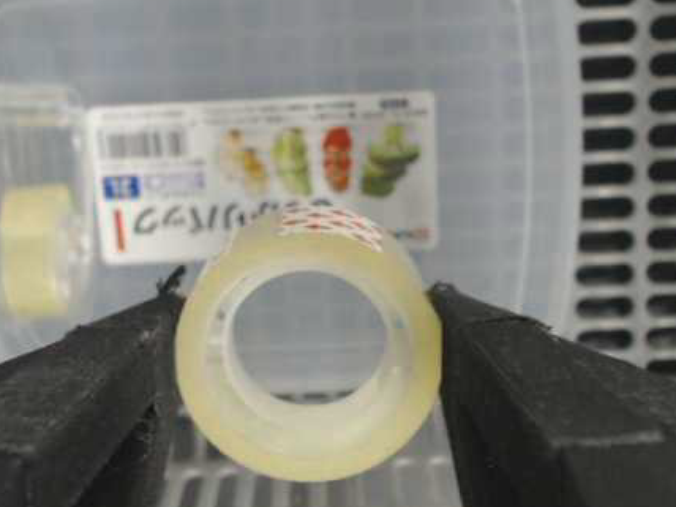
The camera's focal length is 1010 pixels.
Operator: Find the distance between the surface at (308, 116) and the camera.
Robot: 32.8 centimetres
Operator: How far is the white printed label at (270, 165) from me, looking through this camera?
Robot: 33.0 centimetres
Operator: Depth-wise, how much farther is the surface at (600, 206) than the surface at (67, 125)?
Robot: 7.9 centimetres
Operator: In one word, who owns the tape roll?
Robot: Unknown
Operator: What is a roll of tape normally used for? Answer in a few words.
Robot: Sticking or sealing things together
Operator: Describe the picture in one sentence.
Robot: A black gripper holds a roll of clear, yellowish tape above a translucent plastic bin with a white printed label showing colorful food pictures.
